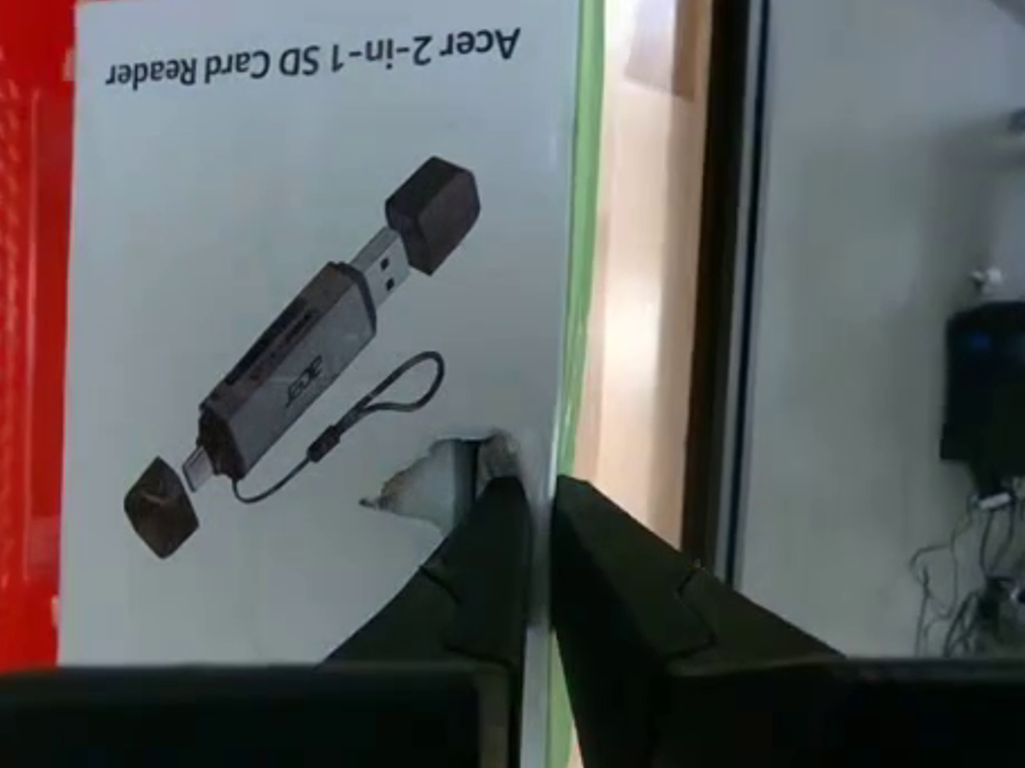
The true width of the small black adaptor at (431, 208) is 1.4 centimetres.
